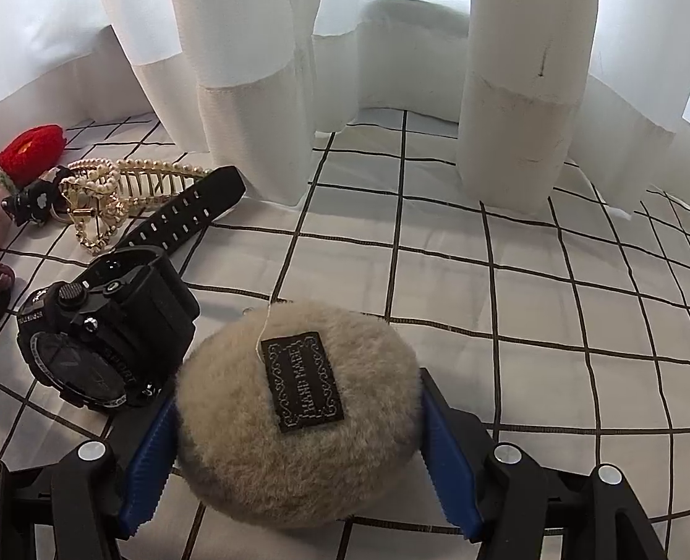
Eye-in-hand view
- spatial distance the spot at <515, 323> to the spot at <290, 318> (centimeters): 10.1
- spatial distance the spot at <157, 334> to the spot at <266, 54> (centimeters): 11.6
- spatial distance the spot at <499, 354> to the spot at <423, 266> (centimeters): 5.2
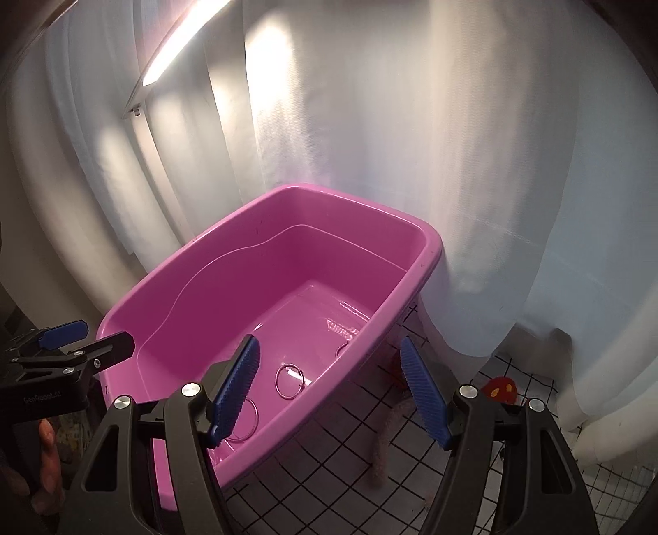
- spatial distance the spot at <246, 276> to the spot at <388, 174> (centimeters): 24.7
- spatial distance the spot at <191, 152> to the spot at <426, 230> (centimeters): 43.2
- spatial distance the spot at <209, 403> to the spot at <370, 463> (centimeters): 27.1
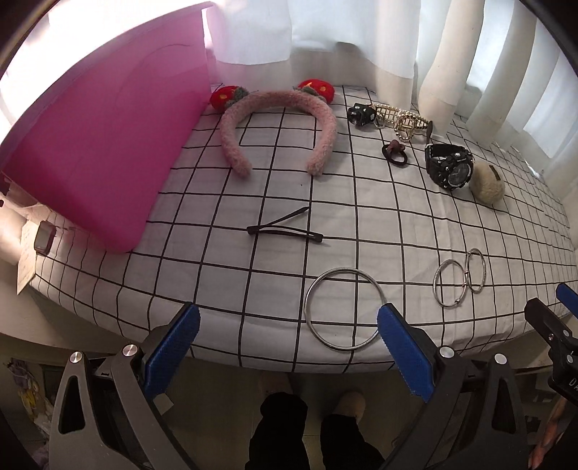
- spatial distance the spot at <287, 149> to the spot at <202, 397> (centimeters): 99.0
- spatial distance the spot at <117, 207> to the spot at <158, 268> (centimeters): 7.3
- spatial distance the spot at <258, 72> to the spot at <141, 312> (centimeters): 34.9
